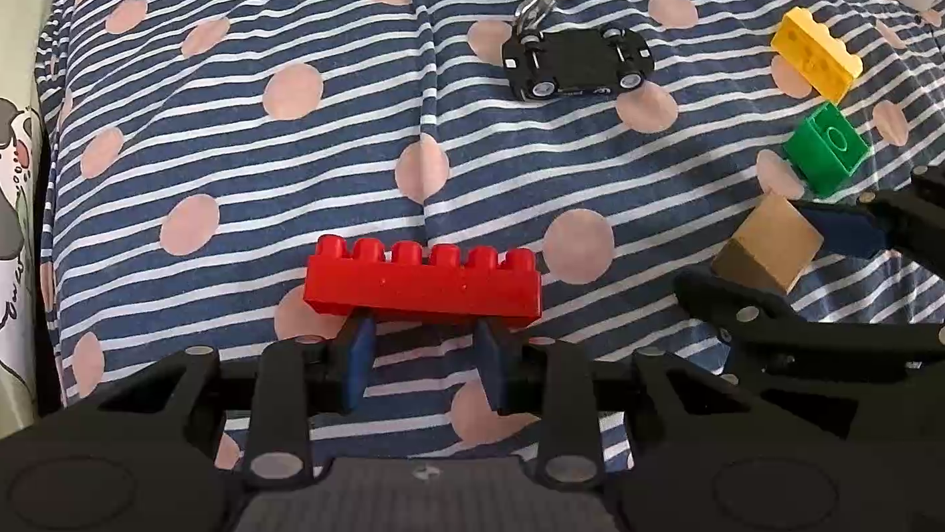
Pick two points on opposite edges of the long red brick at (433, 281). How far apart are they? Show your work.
Physical size ≈ 6.8 cm
Endpoints: (306, 273), (540, 289)
Size in the image = √((540 - 306)² + (289 - 273)²) = 235 px
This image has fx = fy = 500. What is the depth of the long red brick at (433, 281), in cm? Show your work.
Depth = focal length · physical size / size in the image = 500 · 6.8 / 235 = 14.5 cm
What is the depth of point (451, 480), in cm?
5.7
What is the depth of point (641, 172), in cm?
17.4
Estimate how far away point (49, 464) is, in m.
0.048
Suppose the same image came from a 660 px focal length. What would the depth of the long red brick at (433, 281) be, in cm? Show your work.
Depth = focal length · physical size / size in the image = 660 · 6.8 / 235 = 19.1 cm
